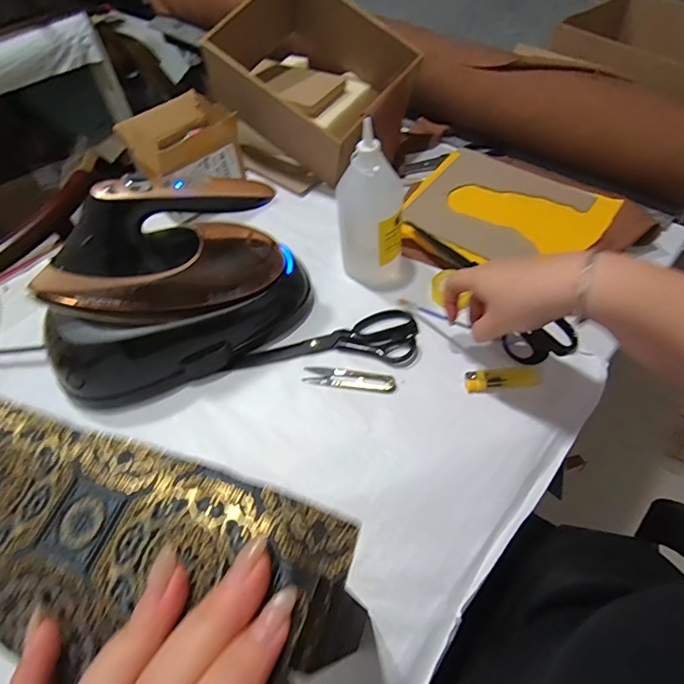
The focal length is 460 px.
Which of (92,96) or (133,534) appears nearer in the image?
(133,534)

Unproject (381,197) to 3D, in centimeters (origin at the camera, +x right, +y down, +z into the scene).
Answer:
(4.5, -16.2, 51.5)

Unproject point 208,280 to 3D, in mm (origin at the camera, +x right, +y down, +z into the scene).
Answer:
(-143, -65, 490)

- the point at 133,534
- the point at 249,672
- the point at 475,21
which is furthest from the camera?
the point at 475,21

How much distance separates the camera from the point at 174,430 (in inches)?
19.38

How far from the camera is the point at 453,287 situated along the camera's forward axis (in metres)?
0.465

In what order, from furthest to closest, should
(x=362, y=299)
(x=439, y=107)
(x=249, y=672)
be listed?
(x=439, y=107), (x=362, y=299), (x=249, y=672)

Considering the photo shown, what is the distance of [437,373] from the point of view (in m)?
0.508

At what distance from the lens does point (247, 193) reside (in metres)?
0.478

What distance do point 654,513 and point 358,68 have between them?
767 mm

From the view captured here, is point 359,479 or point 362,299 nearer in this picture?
point 359,479

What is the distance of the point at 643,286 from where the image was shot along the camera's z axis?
33.7 centimetres

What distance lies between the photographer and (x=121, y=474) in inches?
7.66

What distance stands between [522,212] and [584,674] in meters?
0.522

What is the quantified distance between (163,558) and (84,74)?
1.829 m

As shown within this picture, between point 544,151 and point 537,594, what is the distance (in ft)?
2.015

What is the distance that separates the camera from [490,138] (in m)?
0.767

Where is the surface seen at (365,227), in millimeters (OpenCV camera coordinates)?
(28, -135, 544)

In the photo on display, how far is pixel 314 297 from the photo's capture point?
588mm

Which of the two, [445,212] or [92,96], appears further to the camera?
[92,96]

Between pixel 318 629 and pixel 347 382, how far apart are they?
356 millimetres

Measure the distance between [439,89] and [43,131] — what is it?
179.3 cm

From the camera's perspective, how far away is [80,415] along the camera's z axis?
0.511m
